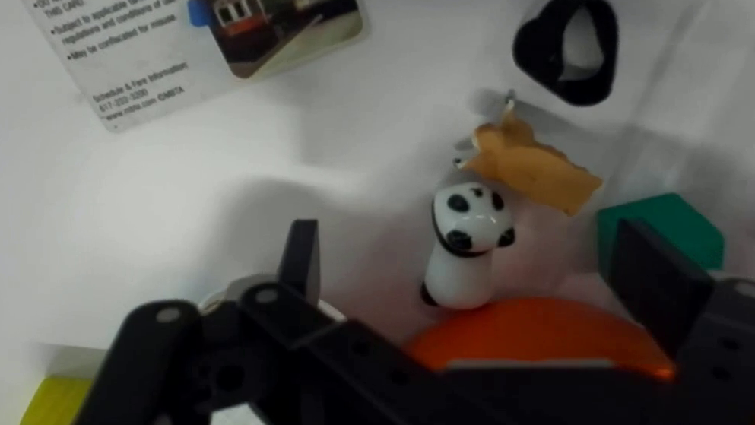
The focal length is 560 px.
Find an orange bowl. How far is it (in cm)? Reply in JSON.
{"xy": [535, 328], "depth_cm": 19.1}
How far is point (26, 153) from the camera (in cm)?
17.2
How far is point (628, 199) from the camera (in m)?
0.20
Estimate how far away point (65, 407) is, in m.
0.21
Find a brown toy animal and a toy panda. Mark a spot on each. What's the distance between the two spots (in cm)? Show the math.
Brown toy animal: pixel (535, 172), depth ≈ 17.0 cm
Toy panda: pixel (464, 275), depth ≈ 18.7 cm
Offset across the image ≈ 4.0 cm
Depth offset = 18.7 - 17.0 = 1.7 cm
Total distance = √(offset across the image² + depth offset²) = √(4.0² + 1.7²) = 4.3 cm
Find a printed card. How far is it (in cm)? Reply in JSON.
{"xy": [141, 32], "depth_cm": 15.7}
